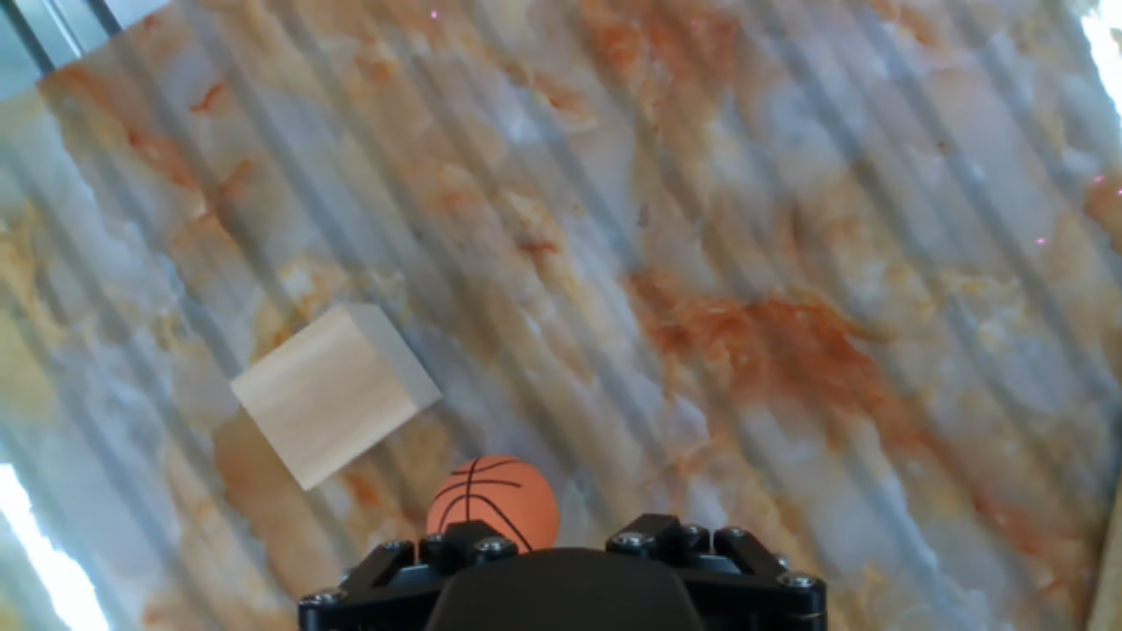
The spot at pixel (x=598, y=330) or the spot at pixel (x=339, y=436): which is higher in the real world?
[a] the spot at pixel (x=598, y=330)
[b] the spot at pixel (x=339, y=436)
b
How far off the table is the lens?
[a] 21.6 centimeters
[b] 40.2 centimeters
b
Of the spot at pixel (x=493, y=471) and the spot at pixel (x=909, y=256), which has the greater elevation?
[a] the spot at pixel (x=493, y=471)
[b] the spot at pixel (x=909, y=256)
a
